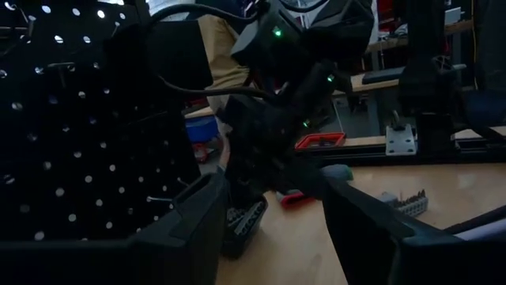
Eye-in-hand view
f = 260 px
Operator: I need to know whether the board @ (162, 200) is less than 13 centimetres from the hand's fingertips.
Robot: No
